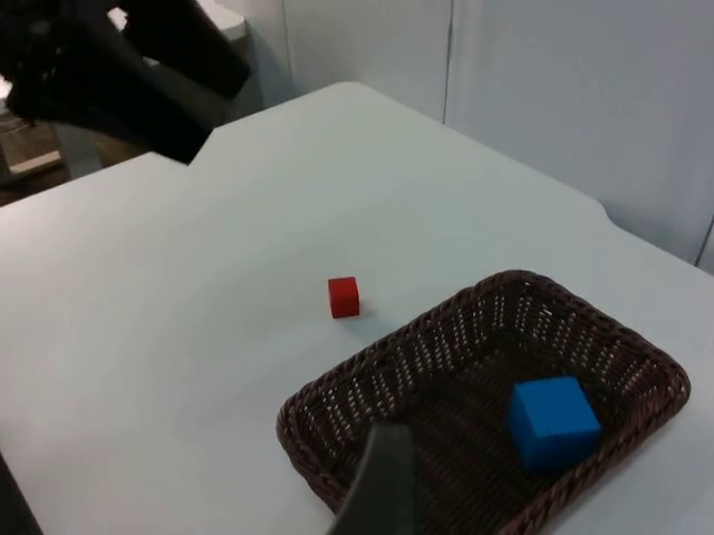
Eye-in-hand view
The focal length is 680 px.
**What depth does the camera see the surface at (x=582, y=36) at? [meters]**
0.760

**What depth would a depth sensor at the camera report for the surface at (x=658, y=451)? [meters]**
0.573

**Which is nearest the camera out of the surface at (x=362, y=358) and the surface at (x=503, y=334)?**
surface at (x=362, y=358)

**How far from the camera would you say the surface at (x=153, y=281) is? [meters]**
0.744

